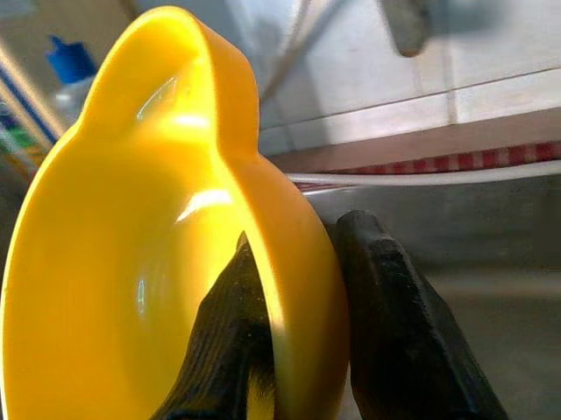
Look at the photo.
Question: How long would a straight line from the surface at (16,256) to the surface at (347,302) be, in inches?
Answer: Close to 4.8 in.

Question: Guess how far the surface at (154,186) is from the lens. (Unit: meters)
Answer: 0.132 m or so.

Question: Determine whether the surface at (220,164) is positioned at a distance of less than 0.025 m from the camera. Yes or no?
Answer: No

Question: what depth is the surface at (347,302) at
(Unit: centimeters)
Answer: The surface at (347,302) sits about 6.8 cm away.

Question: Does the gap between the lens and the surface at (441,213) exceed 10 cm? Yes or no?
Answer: Yes

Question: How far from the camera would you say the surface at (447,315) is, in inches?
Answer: It's roughly 2.4 in from the lens.

